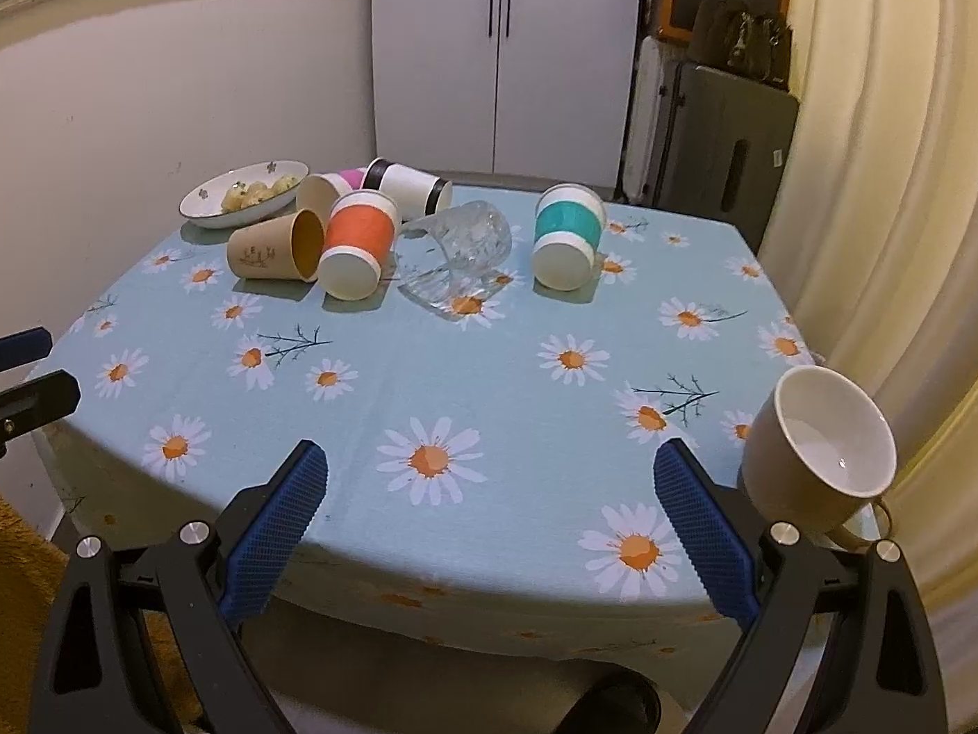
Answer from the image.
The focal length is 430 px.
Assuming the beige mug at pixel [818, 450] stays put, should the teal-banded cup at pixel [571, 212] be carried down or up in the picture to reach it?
down
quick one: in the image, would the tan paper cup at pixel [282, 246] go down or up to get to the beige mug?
down
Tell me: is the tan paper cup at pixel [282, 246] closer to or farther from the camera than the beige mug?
farther
